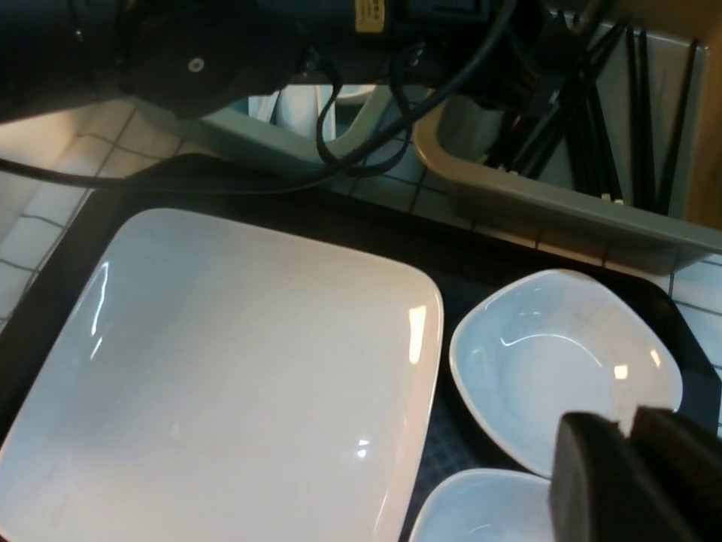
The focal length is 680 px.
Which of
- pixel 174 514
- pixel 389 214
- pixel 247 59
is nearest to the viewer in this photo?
pixel 247 59

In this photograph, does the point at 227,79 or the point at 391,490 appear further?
the point at 391,490

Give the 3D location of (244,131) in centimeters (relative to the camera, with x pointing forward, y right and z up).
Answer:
(43.9, -7.4, 8.9)

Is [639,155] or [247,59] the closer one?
[247,59]

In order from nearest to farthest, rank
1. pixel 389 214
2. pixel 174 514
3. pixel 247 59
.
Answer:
pixel 247 59 < pixel 174 514 < pixel 389 214

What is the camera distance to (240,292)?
47.3cm

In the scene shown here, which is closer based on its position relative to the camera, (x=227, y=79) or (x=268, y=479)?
(x=227, y=79)

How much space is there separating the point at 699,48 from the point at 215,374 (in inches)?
19.20

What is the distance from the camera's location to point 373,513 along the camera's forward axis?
39.8cm

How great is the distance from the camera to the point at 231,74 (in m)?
0.284

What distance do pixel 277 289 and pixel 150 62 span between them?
230 mm

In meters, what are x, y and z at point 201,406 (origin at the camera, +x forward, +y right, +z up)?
(0.434, -0.101, -0.086)

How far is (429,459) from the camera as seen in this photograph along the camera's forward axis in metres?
0.416

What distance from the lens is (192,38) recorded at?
0.264 meters

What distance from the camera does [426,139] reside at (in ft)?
1.425

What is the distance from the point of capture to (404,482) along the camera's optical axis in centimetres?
40.4

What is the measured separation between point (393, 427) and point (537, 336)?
0.380 feet

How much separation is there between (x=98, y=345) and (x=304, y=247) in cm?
15.2

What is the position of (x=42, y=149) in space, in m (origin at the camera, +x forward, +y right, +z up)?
(0.514, -0.236, 0.090)

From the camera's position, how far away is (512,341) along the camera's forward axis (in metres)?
0.452

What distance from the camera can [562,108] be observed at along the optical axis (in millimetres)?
557

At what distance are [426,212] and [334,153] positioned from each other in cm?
10.7

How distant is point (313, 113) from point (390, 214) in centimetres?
10.5
